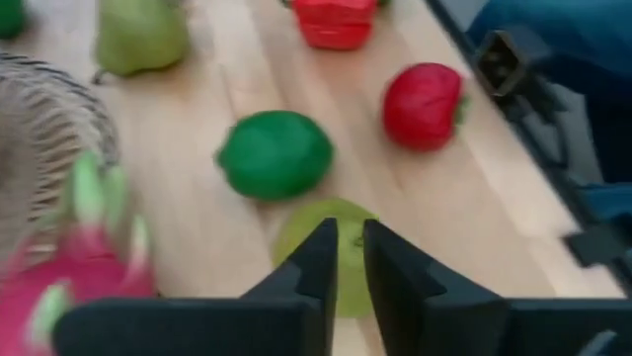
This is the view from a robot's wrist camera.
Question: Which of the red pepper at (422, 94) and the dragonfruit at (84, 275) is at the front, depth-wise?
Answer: dragonfruit

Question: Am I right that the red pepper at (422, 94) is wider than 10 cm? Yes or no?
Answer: No.

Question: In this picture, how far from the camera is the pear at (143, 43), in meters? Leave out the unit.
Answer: 0.284

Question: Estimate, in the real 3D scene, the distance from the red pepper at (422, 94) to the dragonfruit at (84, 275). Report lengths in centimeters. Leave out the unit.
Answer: 23.9

